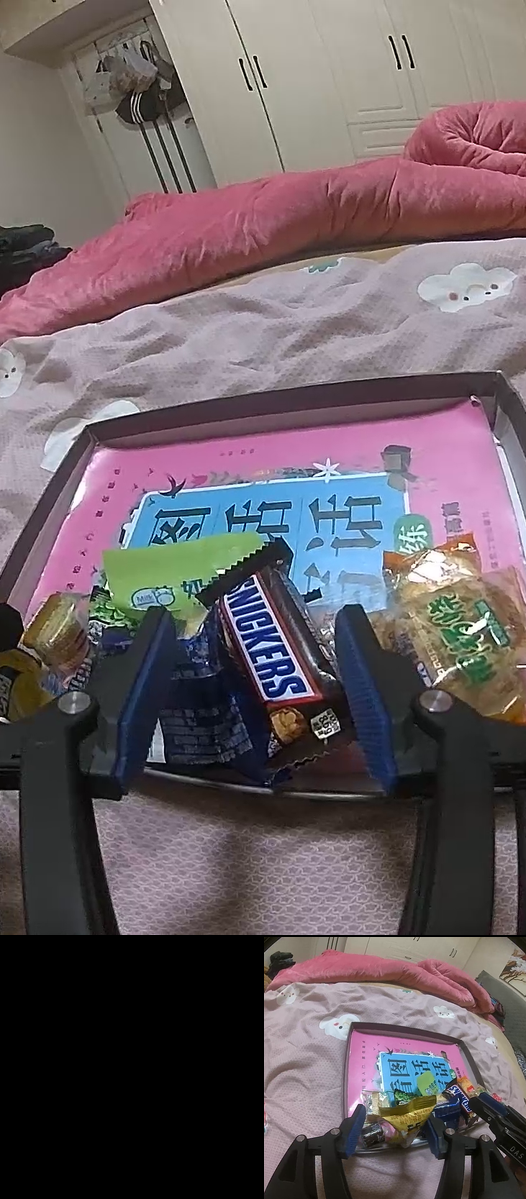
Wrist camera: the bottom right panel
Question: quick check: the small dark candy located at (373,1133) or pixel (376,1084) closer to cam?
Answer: the small dark candy located at (373,1133)

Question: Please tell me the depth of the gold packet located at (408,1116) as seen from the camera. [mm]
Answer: 85 millimeters

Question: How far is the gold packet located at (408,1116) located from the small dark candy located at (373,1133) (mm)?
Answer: 79 millimeters

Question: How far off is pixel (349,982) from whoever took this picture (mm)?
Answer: 437 millimeters

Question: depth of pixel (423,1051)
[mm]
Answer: 280 millimeters

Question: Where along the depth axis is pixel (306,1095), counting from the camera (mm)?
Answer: 158 millimeters

